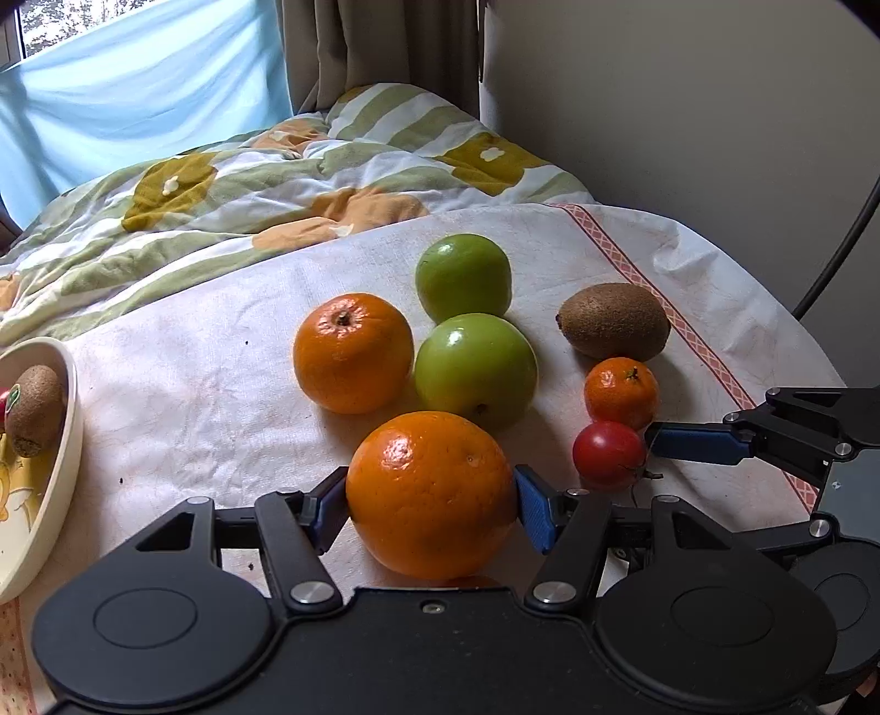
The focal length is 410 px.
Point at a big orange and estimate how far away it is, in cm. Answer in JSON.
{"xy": [429, 485], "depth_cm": 11.7}
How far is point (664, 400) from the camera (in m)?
0.208
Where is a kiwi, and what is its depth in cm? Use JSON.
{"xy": [606, 319], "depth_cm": 19.8}
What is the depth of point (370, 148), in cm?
71.7
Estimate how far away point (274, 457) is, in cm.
18.5
